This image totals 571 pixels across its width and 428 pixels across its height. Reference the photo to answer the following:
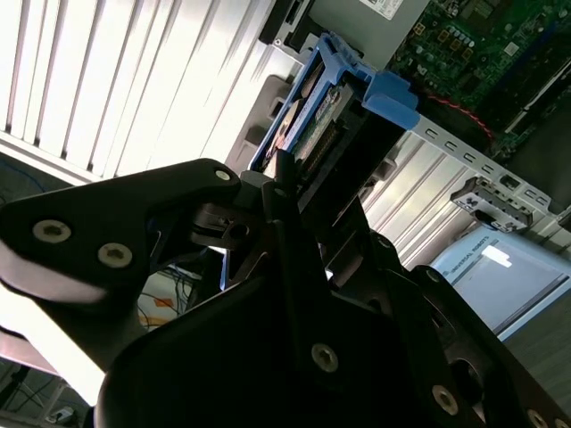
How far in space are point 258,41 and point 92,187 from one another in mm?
398

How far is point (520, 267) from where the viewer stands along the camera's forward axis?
1.840 feet

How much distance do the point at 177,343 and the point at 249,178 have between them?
0.235ft

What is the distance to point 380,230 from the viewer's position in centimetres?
56.3

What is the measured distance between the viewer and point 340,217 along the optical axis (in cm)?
13.8

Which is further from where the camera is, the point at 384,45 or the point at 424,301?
the point at 384,45

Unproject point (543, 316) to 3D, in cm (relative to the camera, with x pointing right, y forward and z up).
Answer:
(136.5, 183.8, -54.9)

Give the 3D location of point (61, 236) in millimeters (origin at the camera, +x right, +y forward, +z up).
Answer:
(-44, 68, -5)

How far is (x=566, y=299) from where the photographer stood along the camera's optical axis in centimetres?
176.9

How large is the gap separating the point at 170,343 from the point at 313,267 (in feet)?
0.13

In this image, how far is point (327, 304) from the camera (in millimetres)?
79

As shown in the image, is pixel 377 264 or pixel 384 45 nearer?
pixel 377 264

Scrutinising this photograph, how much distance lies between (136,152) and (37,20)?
191 millimetres

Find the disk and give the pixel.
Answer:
[307, 111]

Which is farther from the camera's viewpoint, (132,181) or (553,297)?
(553,297)

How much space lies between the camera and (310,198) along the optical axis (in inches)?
5.29

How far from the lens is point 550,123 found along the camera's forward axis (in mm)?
436

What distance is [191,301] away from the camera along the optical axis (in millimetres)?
1557
